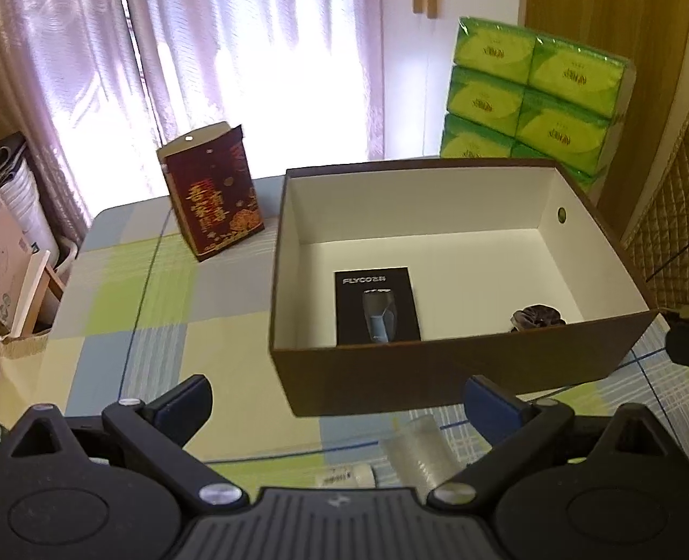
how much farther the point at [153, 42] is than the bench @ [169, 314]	55.6 centimeters
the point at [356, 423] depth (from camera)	34.6 centimeters
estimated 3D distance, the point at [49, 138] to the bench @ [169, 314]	113.8 centimeters
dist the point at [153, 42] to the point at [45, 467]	133.8 centimeters
